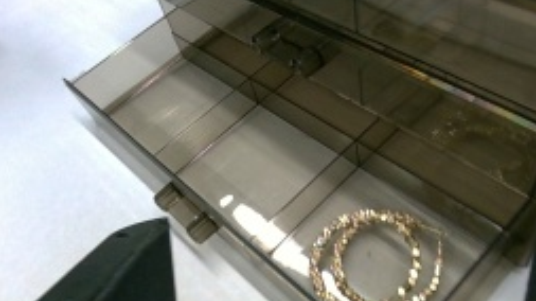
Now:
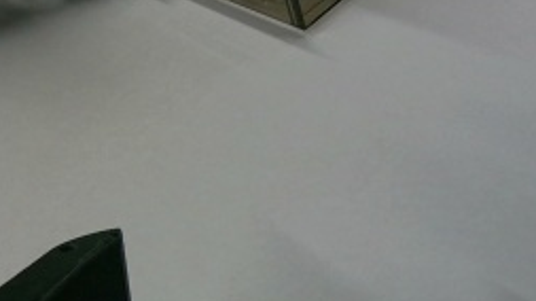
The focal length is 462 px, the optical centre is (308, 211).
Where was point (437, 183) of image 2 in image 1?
out of view
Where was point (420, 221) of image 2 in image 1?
out of view
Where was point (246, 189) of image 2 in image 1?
out of view
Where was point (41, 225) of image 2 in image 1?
out of view
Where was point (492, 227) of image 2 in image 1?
out of view
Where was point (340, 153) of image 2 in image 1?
out of view
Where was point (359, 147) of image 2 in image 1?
out of view
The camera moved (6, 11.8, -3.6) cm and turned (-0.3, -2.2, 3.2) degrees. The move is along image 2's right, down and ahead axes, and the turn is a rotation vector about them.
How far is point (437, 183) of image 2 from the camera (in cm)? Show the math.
Same point in image 1: out of view, so can't triangulate
Depth by eye ≈ 14.1 cm
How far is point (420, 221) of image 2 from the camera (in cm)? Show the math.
Same point in image 1: out of view, so can't triangulate
Depth by eye ≈ 13.5 cm
